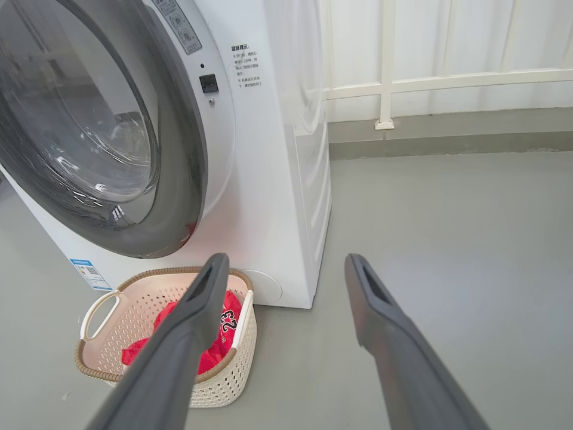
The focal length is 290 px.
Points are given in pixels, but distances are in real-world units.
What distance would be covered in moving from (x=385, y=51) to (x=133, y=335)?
1118 millimetres

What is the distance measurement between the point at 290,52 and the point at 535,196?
74.0cm

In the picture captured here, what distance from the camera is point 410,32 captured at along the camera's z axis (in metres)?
1.01

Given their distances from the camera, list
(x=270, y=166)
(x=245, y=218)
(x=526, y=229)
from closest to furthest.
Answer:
(x=270, y=166) < (x=245, y=218) < (x=526, y=229)

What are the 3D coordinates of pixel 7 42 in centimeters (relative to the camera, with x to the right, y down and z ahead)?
(-38.6, -23.9, 37.0)

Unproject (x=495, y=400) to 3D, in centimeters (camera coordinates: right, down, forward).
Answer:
(28.7, 25.5, 39.8)

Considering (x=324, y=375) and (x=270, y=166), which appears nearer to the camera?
(x=270, y=166)

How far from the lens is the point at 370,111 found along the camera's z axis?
116.9 centimetres

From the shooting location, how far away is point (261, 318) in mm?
578

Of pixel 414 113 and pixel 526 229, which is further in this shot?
pixel 414 113

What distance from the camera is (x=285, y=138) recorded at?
37.6 cm

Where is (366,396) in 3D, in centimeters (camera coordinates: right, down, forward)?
(11.8, 26.9, 43.1)

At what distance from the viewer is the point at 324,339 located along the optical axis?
1.705 feet

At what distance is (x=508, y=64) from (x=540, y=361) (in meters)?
1.00

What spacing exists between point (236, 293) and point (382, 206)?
19.64 inches

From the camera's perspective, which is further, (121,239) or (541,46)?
(541,46)

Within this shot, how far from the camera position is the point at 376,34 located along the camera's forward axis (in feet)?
3.35

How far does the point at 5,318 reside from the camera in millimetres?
716

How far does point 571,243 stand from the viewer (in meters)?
0.60

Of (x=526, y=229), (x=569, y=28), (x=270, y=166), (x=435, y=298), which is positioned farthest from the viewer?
(x=569, y=28)

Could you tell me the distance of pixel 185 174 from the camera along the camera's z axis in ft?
1.23

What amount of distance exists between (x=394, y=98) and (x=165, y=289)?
1081 millimetres

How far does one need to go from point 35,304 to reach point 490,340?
3.419 ft
